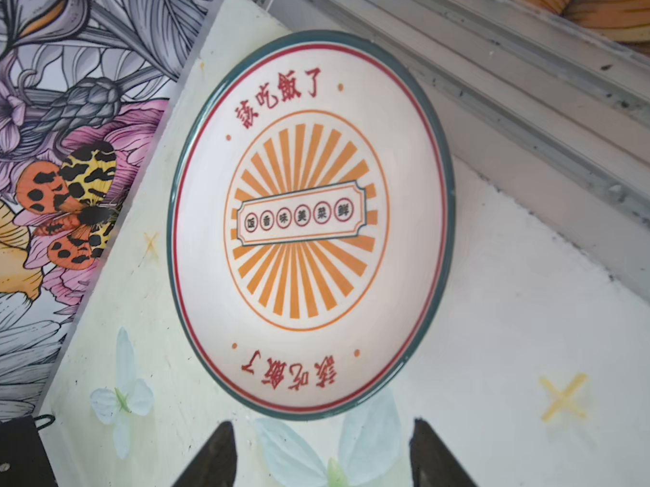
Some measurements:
1. Estimate depth: the yellow cross @ 563,399.
Approximately 0.130 m
2. Estimate depth: the surface at 419,478.
Approximately 0.078 m
3. Estimate depth: the surface at 232,139.
Approximately 0.225 m
4. Estimate depth: the surface at 367,97.
Approximately 0.169 m
